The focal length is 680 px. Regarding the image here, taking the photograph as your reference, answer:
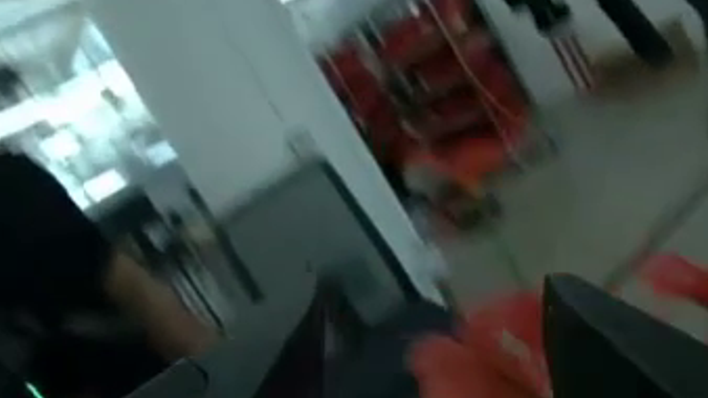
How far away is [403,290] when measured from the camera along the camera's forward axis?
88.06 inches

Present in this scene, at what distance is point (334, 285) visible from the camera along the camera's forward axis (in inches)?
87.08

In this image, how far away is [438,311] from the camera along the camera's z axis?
205.2 cm

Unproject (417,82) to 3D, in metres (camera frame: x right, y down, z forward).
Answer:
(0.474, -0.853, 4.969)

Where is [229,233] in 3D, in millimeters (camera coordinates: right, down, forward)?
(-390, 108, 2162)

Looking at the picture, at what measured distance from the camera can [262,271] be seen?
2183 mm

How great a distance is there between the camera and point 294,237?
218.3 cm

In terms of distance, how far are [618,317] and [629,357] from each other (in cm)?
1.0

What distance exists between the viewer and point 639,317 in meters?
0.09

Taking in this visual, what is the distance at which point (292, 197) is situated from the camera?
2.17m

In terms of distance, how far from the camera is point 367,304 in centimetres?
222.7

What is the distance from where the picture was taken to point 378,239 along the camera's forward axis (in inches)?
87.73

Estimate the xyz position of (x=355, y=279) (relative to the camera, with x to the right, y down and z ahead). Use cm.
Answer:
(0.6, 26.0, 221.7)
